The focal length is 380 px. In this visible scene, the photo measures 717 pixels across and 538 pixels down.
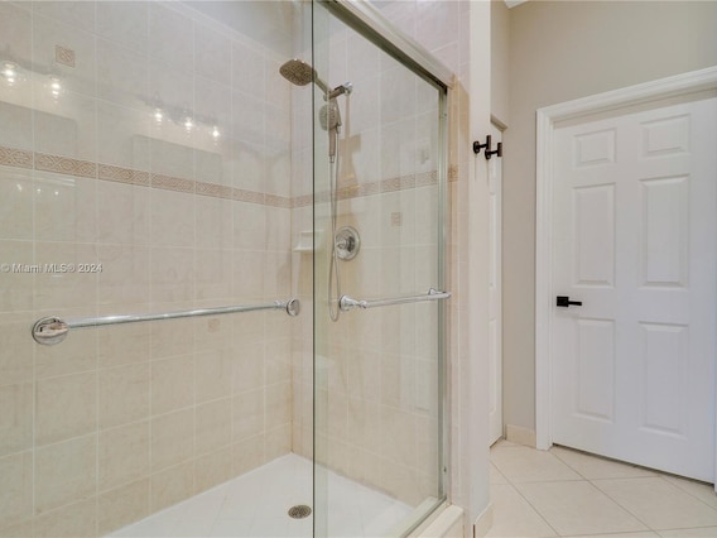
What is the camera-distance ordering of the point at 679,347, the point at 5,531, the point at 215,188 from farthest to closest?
the point at 679,347 > the point at 215,188 > the point at 5,531

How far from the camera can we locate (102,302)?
1.30 meters

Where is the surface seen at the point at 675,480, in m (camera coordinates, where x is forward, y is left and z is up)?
(1.93, -1.56, -1.04)

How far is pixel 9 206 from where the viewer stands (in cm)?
110

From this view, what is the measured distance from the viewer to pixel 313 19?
3.98 feet

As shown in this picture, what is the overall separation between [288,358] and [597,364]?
170cm

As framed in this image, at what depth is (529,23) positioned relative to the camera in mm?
2298

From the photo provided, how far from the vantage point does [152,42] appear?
4.66 ft

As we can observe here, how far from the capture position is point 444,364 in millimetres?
1502

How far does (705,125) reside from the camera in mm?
1879

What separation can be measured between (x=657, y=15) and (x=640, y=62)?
0.21 meters

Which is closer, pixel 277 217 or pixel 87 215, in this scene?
pixel 87 215

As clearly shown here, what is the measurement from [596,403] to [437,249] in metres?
1.46

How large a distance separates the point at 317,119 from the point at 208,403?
125 cm

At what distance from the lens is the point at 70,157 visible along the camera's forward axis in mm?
1218

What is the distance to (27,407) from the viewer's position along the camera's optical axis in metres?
1.16

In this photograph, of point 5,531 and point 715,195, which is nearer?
point 5,531

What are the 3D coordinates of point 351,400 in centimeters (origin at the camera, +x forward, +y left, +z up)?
(137, 3, -47)

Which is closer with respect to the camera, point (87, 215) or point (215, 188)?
point (87, 215)

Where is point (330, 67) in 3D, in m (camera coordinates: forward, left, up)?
(1.24, 0.09, 0.66)

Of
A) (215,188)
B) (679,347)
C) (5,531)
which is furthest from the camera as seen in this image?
(679,347)

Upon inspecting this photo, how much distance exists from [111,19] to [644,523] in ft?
9.22

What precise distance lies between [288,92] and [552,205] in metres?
1.61
